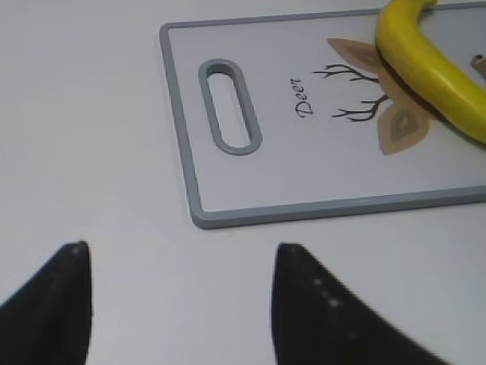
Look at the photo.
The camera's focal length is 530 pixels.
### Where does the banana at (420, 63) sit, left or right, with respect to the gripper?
Right.

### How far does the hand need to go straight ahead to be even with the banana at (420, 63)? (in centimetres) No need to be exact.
Approx. 34 centimetres.

